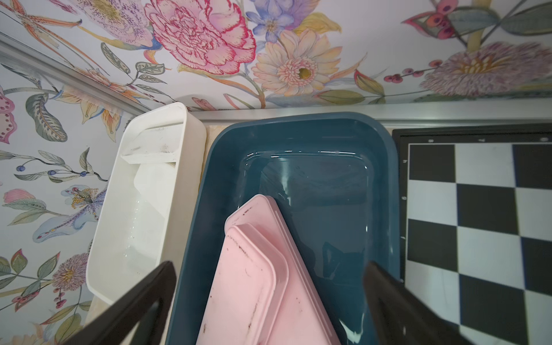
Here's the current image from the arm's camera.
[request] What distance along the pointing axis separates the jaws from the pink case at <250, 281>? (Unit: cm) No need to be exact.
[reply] 7cm.
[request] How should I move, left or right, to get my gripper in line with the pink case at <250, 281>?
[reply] Left.
